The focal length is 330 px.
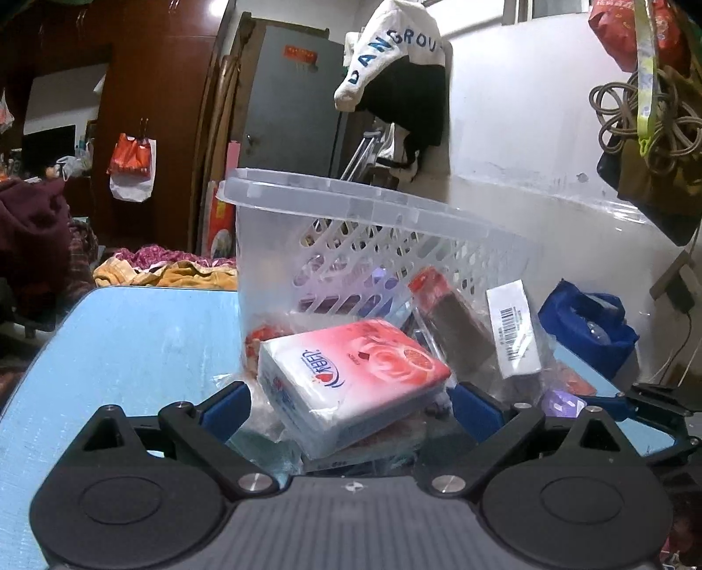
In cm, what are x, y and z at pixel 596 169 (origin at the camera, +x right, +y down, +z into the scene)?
(64.5, -37.4, 61.6)

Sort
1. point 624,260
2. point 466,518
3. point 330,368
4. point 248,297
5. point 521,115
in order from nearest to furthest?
point 466,518
point 330,368
point 248,297
point 624,260
point 521,115

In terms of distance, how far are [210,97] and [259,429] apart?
2.497m

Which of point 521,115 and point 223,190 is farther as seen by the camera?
point 521,115

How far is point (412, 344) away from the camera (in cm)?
15.3

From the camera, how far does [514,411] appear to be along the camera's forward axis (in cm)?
9.7

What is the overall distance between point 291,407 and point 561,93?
109.0 centimetres

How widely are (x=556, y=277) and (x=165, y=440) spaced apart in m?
0.942

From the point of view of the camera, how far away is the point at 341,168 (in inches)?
98.46

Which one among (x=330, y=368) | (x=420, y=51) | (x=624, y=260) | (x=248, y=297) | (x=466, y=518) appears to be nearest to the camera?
(x=466, y=518)

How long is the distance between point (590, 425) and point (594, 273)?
811 millimetres

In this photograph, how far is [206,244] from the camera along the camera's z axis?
2.248m

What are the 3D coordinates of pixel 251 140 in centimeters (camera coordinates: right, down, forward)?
(-76.1, -132.0, 219.3)

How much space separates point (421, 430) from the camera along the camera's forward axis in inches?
5.64

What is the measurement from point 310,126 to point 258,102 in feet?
1.570

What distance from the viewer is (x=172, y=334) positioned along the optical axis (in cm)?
24.0

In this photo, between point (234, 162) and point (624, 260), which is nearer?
point (624, 260)

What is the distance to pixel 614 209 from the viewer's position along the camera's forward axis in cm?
58.3

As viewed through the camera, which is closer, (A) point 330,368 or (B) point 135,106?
(A) point 330,368

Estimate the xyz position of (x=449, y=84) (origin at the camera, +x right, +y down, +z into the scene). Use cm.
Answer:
(42.8, -98.6, 112.2)

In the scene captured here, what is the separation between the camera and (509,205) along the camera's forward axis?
924 mm

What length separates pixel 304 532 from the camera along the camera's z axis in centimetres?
4.9

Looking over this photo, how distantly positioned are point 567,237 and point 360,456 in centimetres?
87.7
